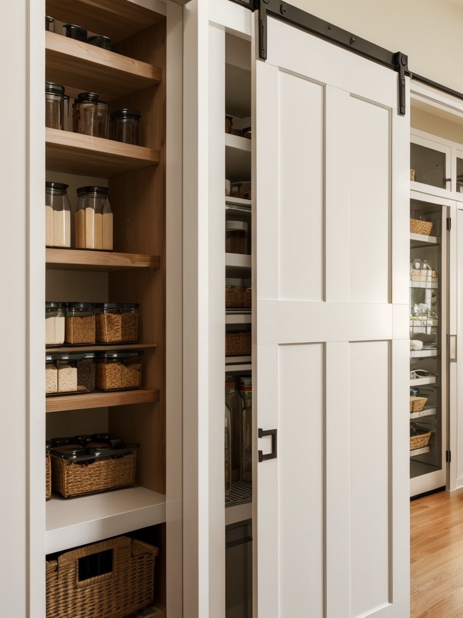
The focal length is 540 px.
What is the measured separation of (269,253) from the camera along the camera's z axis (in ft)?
5.09

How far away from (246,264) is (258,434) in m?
0.49

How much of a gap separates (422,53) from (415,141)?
32.2 inches

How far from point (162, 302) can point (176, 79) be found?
0.62 metres

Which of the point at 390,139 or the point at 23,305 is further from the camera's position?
the point at 390,139

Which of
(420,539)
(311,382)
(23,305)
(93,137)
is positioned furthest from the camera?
(420,539)

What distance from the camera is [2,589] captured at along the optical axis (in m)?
1.12

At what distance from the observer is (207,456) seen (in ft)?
4.71

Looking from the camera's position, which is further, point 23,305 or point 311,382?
point 311,382

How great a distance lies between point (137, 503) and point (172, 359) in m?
0.40

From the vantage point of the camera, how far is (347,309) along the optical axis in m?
1.77

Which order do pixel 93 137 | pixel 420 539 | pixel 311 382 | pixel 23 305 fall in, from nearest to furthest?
pixel 23 305 → pixel 93 137 → pixel 311 382 → pixel 420 539

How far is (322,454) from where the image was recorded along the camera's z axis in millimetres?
1705

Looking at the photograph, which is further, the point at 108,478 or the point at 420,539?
the point at 420,539

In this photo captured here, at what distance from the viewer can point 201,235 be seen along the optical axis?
4.66 ft

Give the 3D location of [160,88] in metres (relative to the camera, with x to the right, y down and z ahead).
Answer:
(-0.20, -0.62, 1.54)

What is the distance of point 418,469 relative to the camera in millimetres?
3535

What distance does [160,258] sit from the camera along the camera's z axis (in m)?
1.54

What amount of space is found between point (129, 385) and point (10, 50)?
0.88 meters

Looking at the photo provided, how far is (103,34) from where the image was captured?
1636mm

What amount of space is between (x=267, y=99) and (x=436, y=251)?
2.48 m

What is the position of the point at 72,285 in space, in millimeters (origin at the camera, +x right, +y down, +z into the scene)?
(-506, -74, 1729)

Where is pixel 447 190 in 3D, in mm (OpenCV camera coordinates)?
(1442, -790, 3635)
